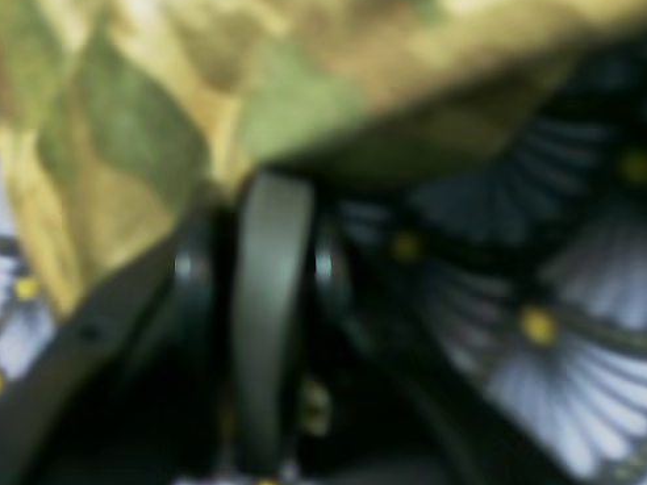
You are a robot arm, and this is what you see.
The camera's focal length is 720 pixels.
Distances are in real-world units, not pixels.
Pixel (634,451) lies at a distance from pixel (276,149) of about 8 cm.
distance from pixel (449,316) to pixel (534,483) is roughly 8 cm
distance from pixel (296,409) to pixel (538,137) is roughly 7 cm
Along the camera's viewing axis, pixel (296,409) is 10 cm out.
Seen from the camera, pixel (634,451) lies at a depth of 13 cm.
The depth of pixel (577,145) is 13 cm.
